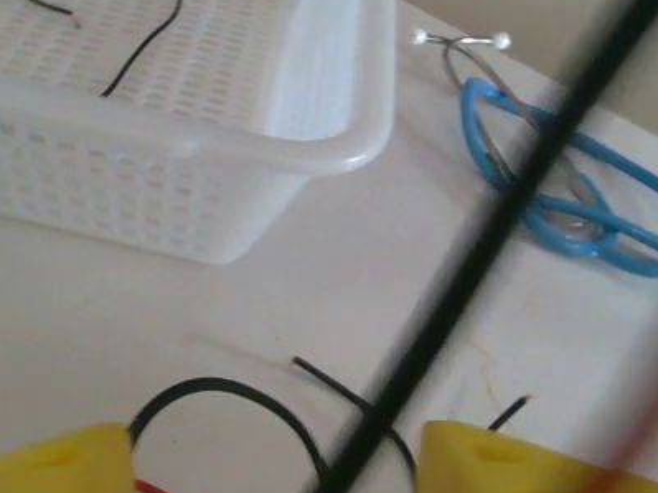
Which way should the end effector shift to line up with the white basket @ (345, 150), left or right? right
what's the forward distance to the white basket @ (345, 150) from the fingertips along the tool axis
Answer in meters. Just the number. 0.123
